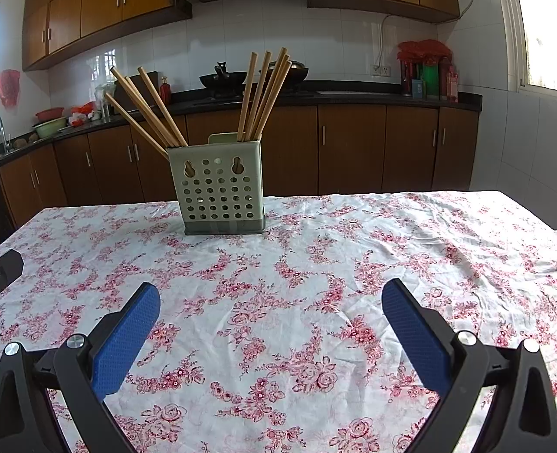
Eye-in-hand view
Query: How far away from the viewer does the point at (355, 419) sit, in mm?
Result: 162
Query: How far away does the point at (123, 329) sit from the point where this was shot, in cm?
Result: 8.0
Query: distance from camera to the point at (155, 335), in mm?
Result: 237
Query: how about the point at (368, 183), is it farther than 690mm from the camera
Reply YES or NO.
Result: YES
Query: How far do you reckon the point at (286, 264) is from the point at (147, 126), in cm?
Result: 146.9
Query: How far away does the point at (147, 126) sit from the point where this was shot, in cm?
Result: 139.6
